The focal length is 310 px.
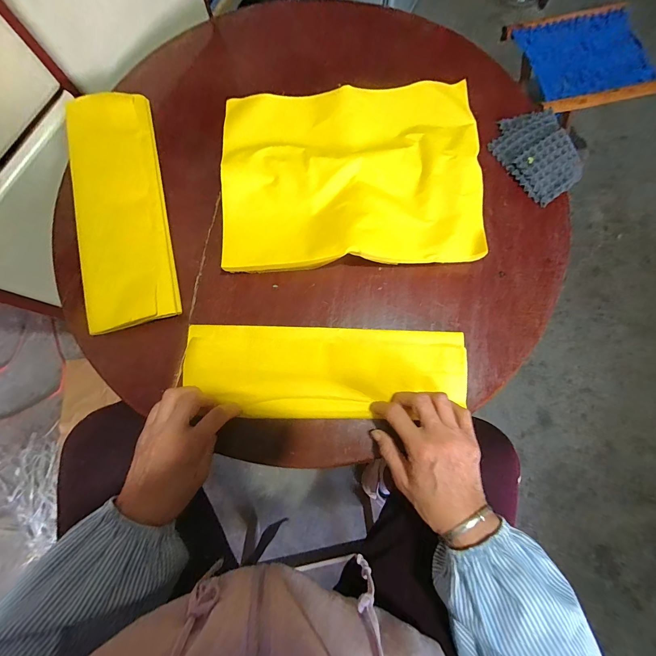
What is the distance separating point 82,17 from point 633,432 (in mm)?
1521

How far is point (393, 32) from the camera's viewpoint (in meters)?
0.49

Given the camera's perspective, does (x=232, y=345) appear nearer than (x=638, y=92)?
Yes

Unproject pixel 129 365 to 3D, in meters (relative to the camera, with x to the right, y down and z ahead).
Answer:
(-0.263, 0.049, 0.414)

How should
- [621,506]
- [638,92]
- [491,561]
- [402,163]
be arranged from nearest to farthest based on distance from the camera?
[491,561] < [402,163] < [638,92] < [621,506]

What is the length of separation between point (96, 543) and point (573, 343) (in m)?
1.12

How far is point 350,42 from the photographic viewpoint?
0.51 m

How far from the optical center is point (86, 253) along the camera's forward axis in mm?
419

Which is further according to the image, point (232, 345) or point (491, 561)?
point (232, 345)

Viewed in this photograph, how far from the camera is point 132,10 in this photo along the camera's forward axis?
1.790ft

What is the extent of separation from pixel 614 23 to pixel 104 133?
3.976ft

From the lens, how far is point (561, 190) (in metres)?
0.45

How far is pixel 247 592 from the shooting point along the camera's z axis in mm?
251

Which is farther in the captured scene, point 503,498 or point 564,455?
point 564,455

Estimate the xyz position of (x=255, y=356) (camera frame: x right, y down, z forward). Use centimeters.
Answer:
(-9.1, 3.6, 39.6)

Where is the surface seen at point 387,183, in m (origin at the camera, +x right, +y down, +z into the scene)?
(0.081, -0.196, 0.425)

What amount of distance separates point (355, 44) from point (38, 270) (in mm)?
708

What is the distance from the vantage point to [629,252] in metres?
1.01

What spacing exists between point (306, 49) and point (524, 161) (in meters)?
0.39

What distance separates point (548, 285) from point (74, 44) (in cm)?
80.6

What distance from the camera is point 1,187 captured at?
48.1 cm

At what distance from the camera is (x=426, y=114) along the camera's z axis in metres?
0.45

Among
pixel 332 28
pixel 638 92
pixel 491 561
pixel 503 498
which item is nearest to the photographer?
pixel 491 561
